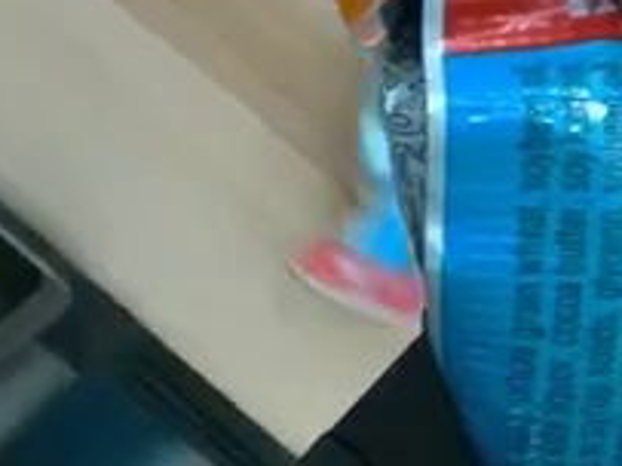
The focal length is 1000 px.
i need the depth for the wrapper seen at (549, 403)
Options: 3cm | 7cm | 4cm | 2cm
7cm
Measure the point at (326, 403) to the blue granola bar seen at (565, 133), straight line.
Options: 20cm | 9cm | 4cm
20cm
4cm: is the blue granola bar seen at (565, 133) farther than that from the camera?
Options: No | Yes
Yes
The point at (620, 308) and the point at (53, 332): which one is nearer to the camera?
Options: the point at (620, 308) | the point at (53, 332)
the point at (620, 308)
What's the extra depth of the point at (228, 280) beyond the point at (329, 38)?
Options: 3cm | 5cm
3cm
